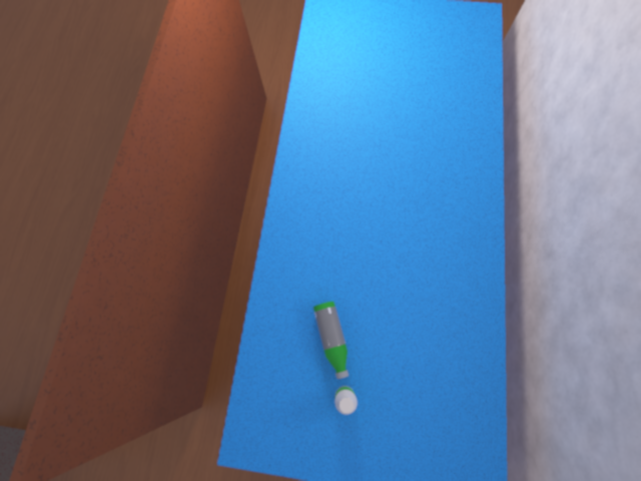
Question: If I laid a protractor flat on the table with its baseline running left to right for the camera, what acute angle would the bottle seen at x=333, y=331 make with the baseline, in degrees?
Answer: ~75 degrees.

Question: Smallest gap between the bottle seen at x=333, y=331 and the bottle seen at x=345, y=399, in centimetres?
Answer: ~2.2 cm.

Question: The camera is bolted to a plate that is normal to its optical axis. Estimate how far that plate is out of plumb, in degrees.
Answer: ~73 degrees.

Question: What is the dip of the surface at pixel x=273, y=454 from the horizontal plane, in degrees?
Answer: ~0 degrees.

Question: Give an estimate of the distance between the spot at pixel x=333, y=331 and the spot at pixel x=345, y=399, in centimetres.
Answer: ~16.3 cm.

